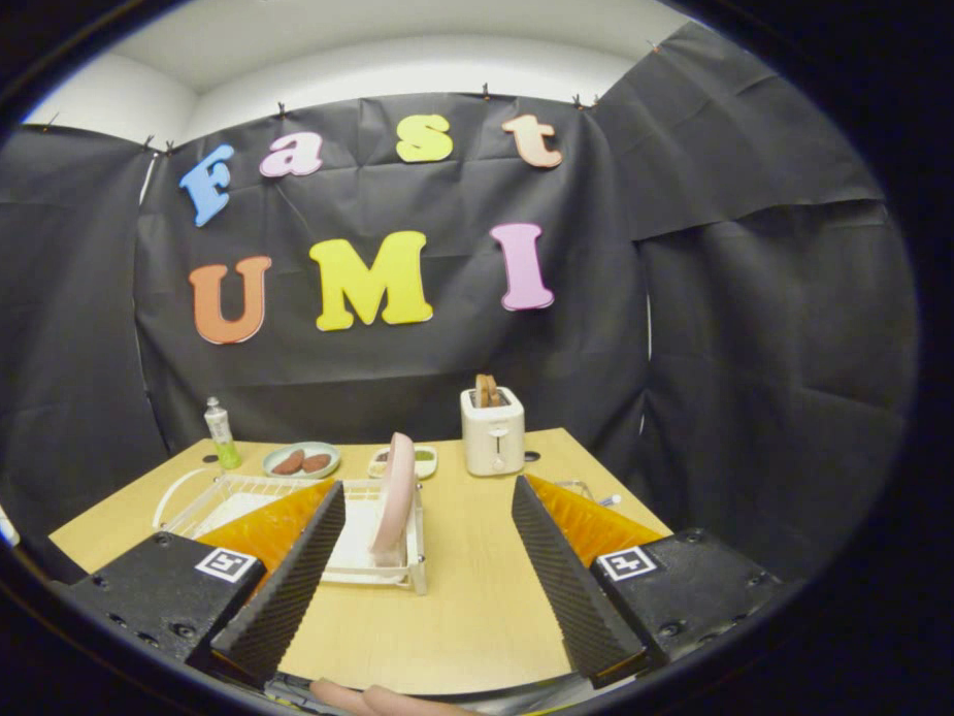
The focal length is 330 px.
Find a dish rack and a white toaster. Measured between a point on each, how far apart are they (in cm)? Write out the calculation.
Dish rack: at (237, 495), depth ≈ 55.0 cm
White toaster: at (493, 423), depth ≈ 65.2 cm
Difference across the image ≈ 56.4 cm
Depth difference = 65.2 - 55.0 = 10.2 cm
Distance = sqrt(difference across the image^2 + depth difference^2) = sqrt(56.4^2 + 10.2^2) = 57.3 cm
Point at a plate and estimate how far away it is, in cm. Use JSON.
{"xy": [315, 449], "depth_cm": 83.5}
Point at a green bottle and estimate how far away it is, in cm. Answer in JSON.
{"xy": [219, 423], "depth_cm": 69.7}
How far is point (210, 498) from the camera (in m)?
0.481
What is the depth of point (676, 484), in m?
0.756
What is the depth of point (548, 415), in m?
1.002
